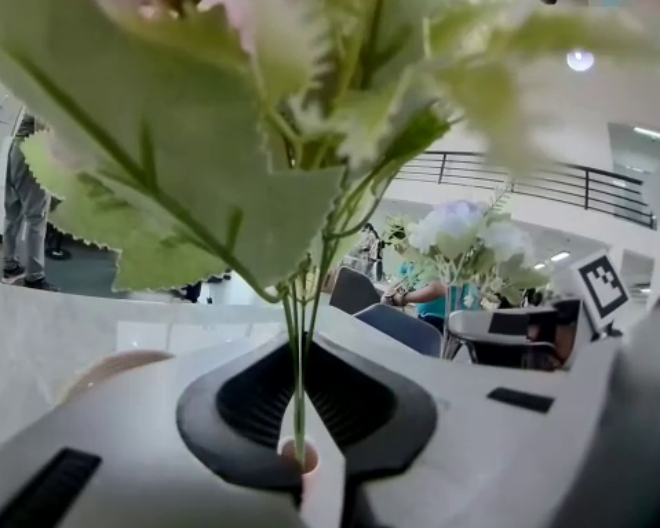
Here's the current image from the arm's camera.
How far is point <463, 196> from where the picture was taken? About 401.4 cm.
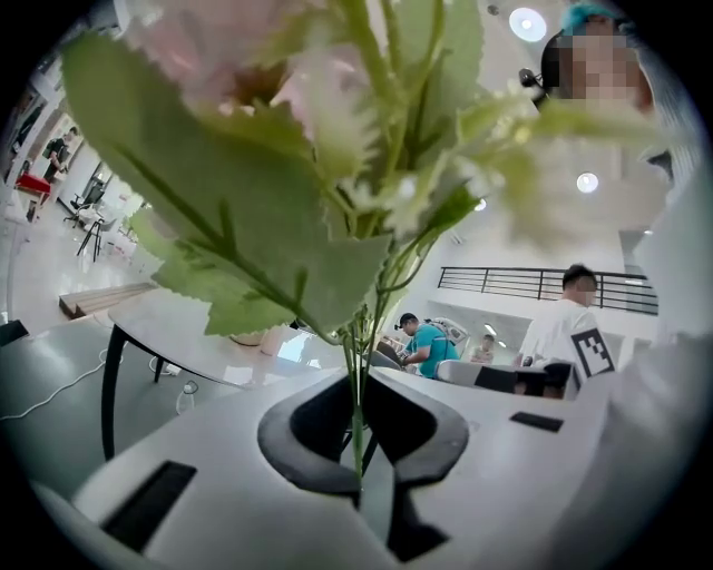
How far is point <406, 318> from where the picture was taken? About 185.0 cm.
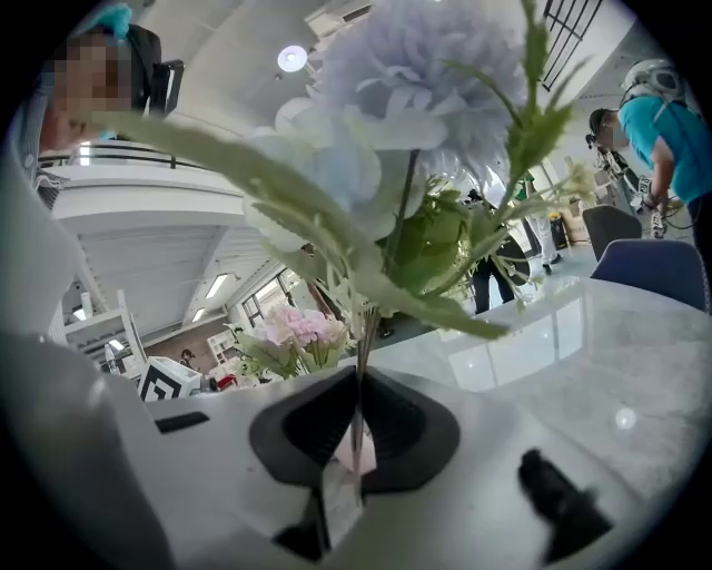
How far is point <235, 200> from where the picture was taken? About 170.8 cm.
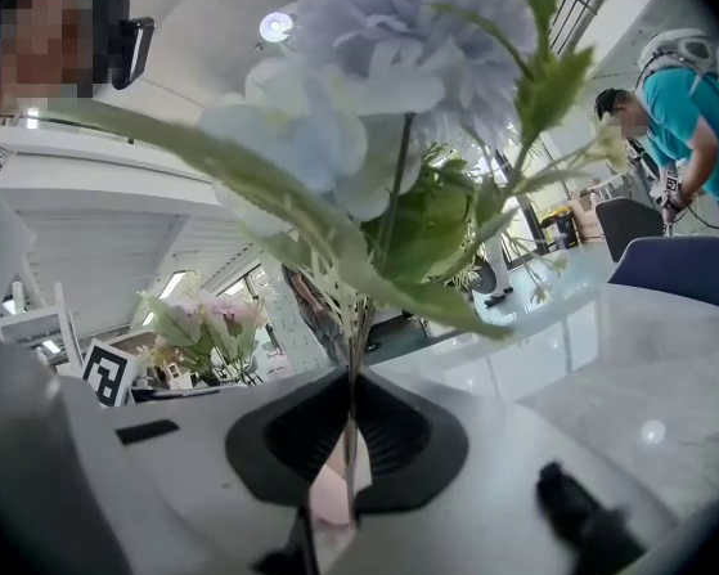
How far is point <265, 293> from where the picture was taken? About 341.4 cm.
